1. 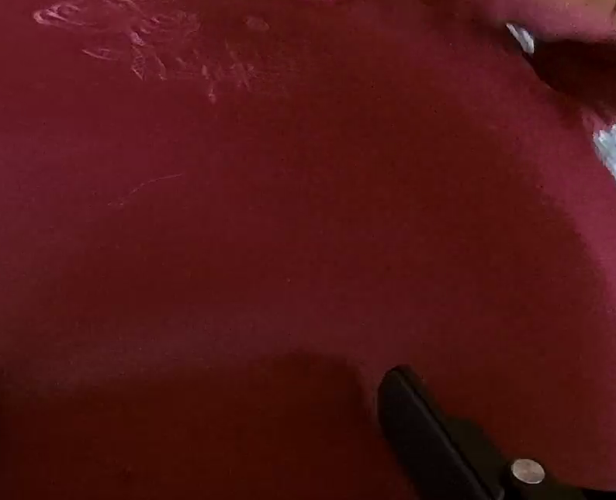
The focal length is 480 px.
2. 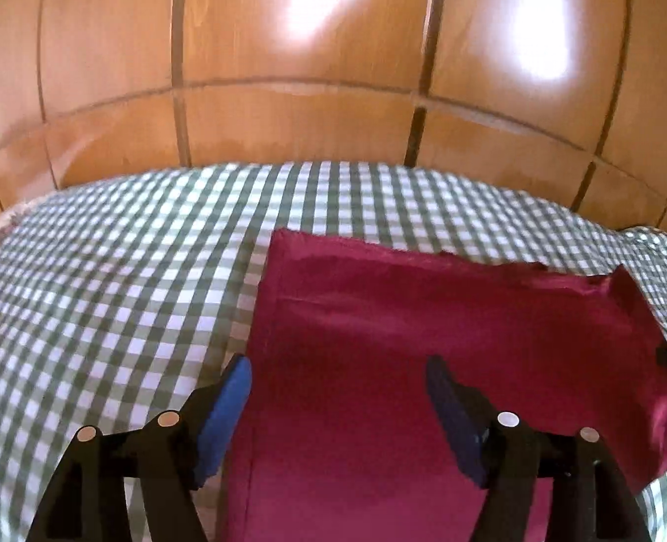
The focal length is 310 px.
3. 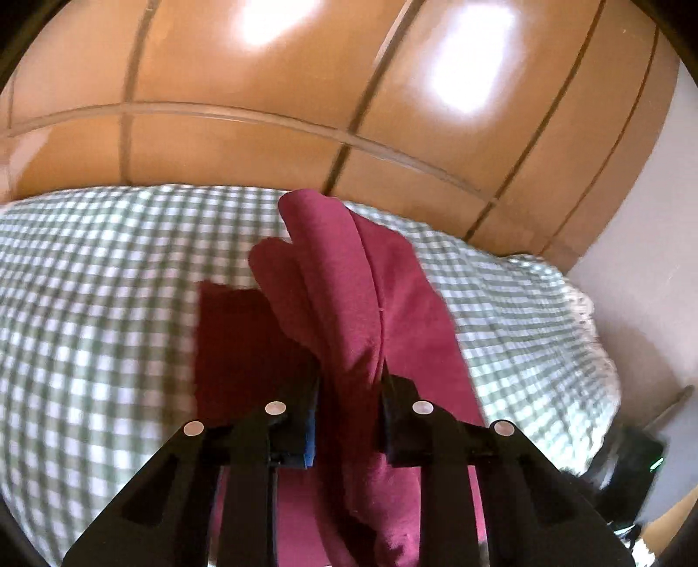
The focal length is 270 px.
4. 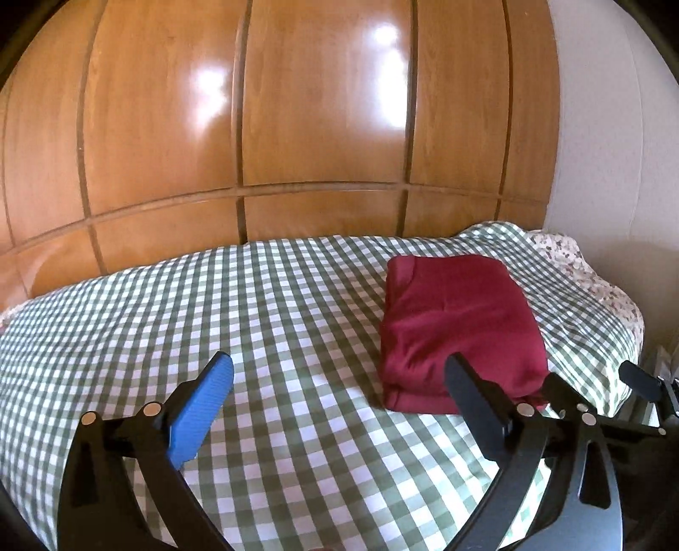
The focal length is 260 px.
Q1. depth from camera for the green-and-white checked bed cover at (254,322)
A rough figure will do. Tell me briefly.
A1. Around 0.35 m.

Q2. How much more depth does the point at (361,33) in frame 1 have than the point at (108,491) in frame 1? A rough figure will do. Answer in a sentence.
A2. I'd say 0.16 m.

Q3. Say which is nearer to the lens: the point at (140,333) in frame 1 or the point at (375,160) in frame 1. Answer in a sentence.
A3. The point at (140,333) in frame 1 is closer to the camera.

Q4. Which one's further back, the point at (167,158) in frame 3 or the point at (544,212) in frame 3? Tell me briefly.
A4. The point at (544,212) in frame 3, by depth.

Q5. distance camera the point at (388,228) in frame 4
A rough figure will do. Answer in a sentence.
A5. Its depth is about 0.67 m.

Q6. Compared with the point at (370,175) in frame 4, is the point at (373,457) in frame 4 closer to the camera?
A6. yes

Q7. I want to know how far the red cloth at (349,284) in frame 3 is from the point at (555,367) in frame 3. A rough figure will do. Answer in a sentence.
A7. My estimate is 0.58 m.

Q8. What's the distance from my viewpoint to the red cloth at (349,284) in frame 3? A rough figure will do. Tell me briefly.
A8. 0.12 m or so.

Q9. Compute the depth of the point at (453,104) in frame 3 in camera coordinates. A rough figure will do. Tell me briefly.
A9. 0.37 m, roughly.

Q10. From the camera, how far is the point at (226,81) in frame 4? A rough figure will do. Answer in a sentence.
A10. It's about 0.37 m away.

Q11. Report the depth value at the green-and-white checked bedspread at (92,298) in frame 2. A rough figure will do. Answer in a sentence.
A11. It's about 0.23 m away.

